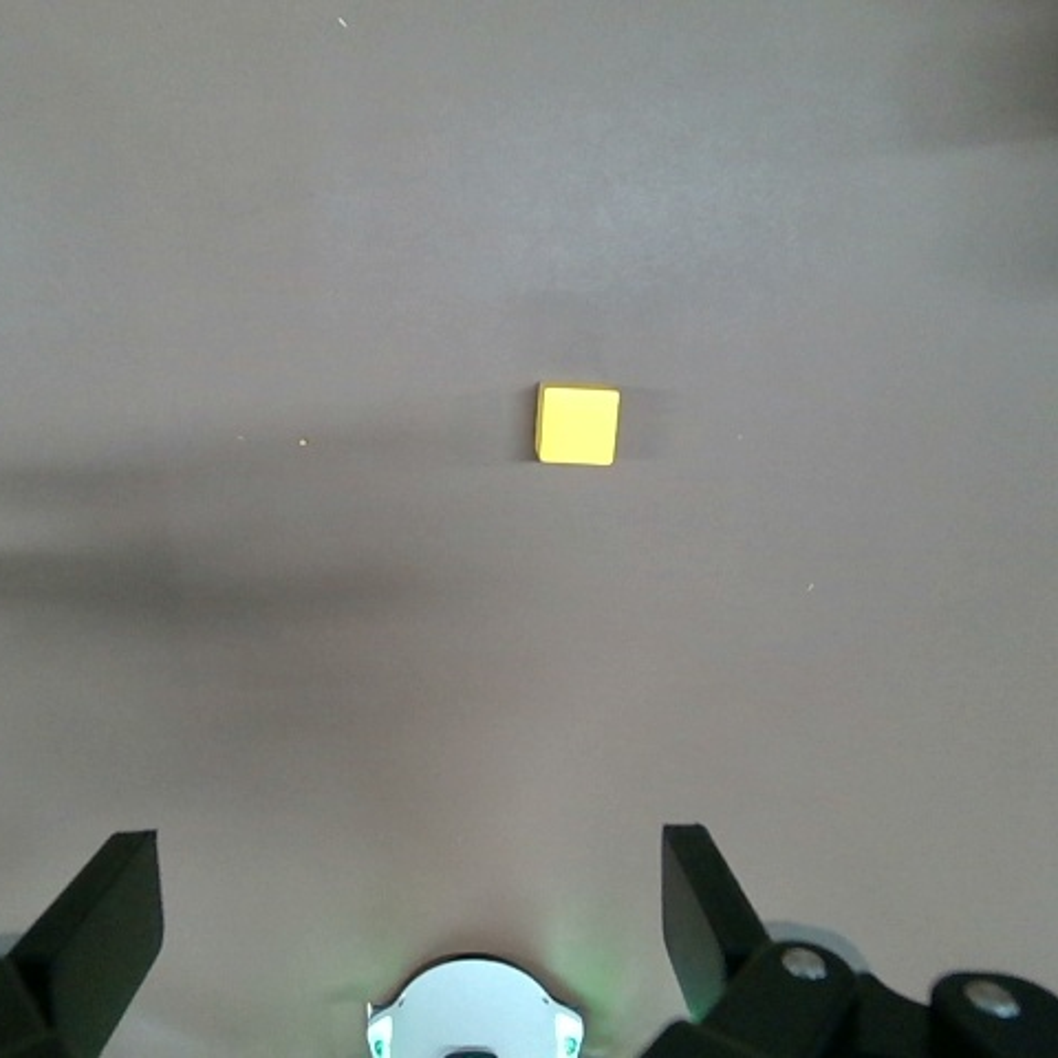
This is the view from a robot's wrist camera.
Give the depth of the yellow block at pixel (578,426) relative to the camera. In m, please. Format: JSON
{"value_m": 0.564}
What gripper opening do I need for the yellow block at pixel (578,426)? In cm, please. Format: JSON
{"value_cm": 5.5}
